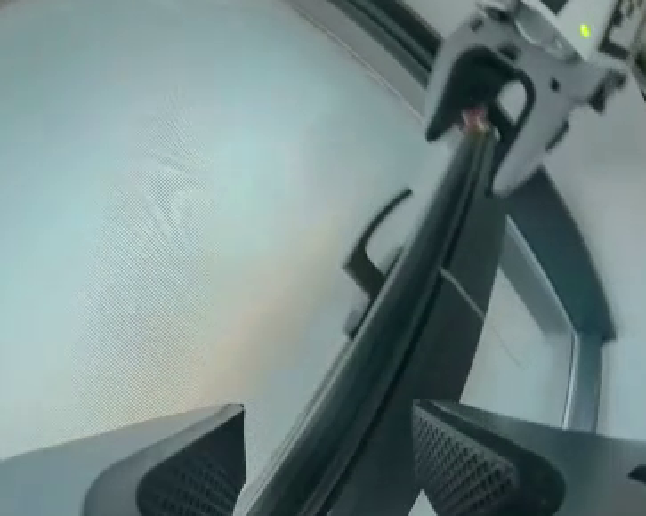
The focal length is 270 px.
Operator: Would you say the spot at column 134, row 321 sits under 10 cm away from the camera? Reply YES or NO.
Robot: NO
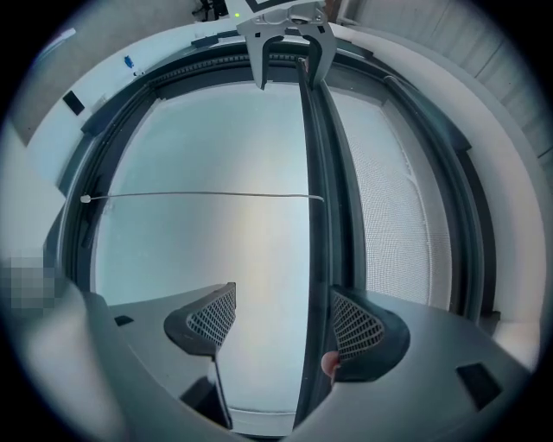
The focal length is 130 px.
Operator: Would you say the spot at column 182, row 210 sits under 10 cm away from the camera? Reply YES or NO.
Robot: NO
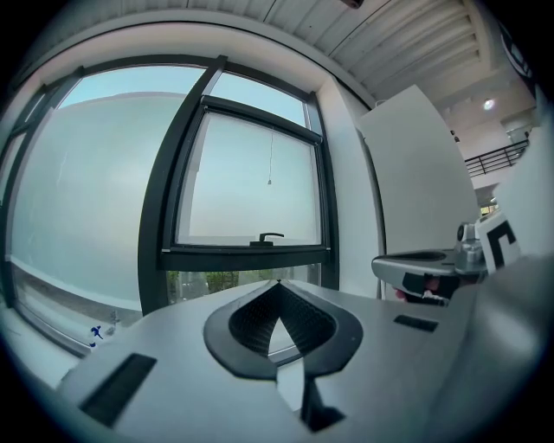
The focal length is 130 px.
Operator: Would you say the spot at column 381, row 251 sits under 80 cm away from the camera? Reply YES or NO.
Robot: YES
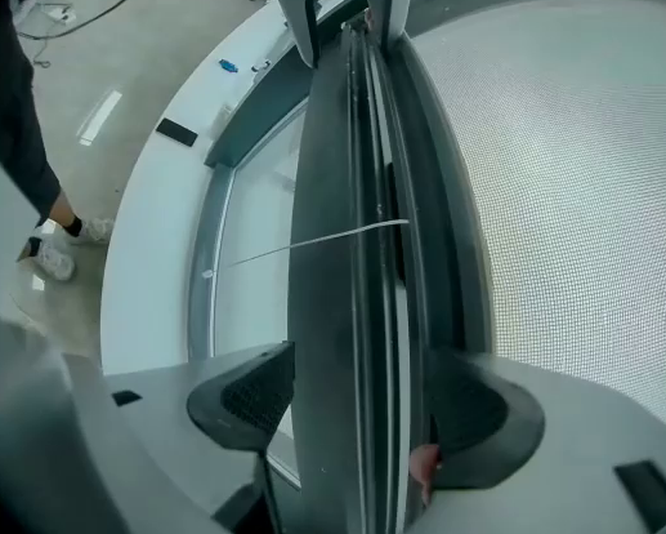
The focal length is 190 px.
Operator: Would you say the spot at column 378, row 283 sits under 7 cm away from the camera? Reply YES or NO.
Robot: NO
